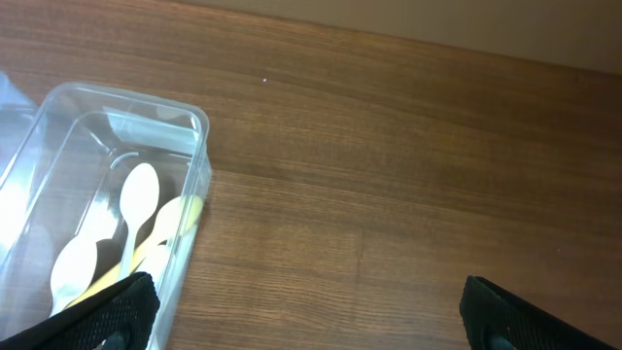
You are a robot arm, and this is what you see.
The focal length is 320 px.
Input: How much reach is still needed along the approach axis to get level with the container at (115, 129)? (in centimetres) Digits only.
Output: 23.2
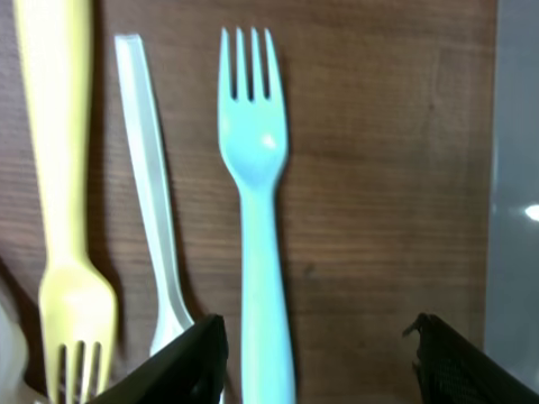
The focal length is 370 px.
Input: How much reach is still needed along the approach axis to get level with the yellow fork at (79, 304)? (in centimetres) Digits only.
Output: 3.6
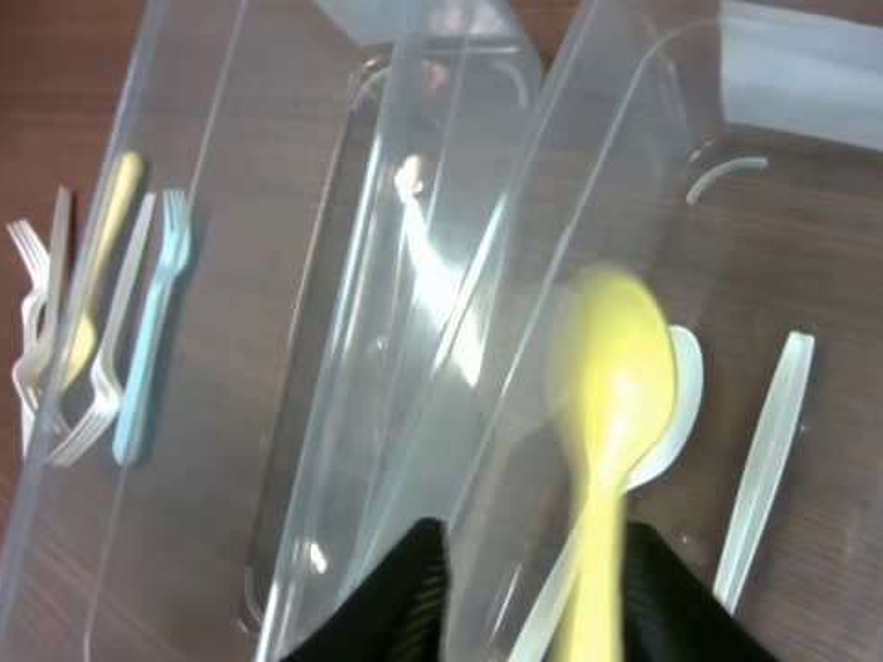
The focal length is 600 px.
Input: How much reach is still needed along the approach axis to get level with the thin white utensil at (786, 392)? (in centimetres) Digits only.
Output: 10.1
